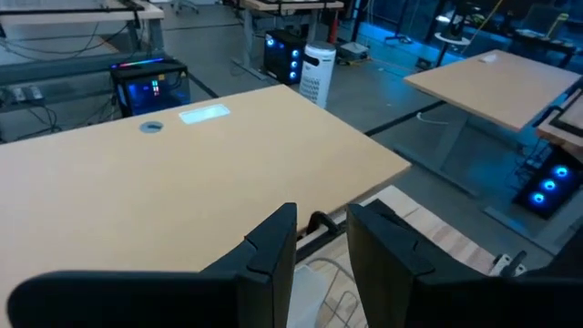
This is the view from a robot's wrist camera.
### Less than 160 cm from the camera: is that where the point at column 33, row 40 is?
Nope

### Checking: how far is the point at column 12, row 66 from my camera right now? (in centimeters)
194.6 cm

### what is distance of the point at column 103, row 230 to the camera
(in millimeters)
654 mm

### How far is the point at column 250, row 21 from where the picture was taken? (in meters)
3.073 m

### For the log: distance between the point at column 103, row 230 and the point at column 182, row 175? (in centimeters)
24.2 cm

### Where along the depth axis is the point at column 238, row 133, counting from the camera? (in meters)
1.040 m

